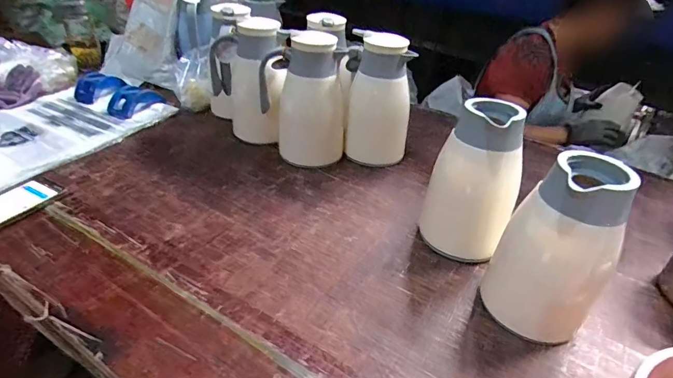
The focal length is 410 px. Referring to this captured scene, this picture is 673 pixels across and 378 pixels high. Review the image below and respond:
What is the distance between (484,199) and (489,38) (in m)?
1.502

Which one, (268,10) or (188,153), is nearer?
(188,153)

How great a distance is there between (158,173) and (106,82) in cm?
41.6

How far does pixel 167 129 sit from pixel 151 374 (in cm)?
60.2

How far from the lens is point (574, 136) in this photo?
128.5cm

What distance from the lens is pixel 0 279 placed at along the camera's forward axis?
56.1 centimetres

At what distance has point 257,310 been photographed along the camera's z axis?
1.794 feet

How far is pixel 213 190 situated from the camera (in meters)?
0.746

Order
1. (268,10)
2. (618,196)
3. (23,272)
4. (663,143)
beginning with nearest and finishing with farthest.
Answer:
(618,196) → (23,272) → (268,10) → (663,143)

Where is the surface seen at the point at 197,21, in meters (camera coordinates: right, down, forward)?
(-0.360, -0.436, 1.075)

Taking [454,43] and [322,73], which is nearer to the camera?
[322,73]

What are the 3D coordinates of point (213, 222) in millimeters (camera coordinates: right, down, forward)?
(-202, 56, 682)

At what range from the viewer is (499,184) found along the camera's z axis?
0.604 meters

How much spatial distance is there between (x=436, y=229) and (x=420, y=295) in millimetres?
126

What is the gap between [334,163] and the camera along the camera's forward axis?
0.856 metres

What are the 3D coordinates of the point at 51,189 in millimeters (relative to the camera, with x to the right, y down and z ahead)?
(-482, 0, 700)

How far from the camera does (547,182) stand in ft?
1.625

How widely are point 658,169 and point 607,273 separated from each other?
62.23 inches

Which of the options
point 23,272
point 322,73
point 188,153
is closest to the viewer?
point 23,272

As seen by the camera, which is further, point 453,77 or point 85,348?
point 453,77

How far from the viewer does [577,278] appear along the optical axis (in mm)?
507

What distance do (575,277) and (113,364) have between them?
1.825 ft

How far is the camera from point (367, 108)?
0.813 metres
